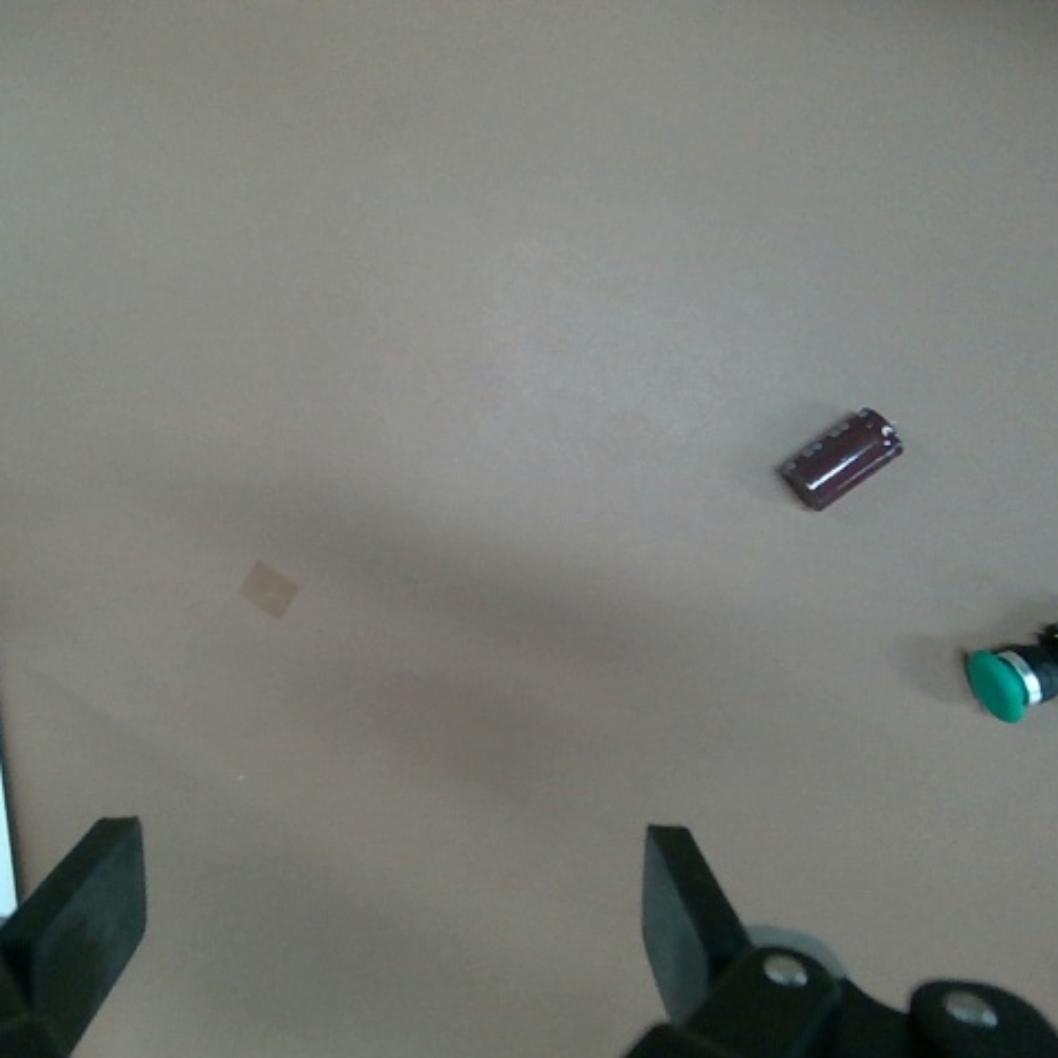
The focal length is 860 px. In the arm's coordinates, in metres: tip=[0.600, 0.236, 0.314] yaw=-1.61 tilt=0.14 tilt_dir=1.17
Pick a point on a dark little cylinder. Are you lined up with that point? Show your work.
Dark little cylinder: at (860, 446)
Going straight down, the gripper lands at: (506, 600)
Offset right in the picture ≈ 0.179 m
Offset up in the picture ≈ 0.082 m
Picture right, in the arm's axes = (cos(yaw), sin(yaw)) = (cos(-1.61), sin(-1.61)) = (-0.039, -0.999)
Picture up, in the arm's axes = (-sin(yaw), cos(yaw)) = (0.999, -0.039)
Move = offset right * picture right + offset up * picture up = 0.179 * (-0.039, -0.999) + 0.082 * (0.999, -0.039) = (0.075, -0.182) m
Goal = tip + move = (0.600, 0.236) + (0.075, -0.182) = (0.675, 0.054) m
Length of the move = sqrt(0.075^2 + (-0.182)^2) = 0.197 m
Lined up (within 0.02 m)? 0.197 >= 0.02, so no
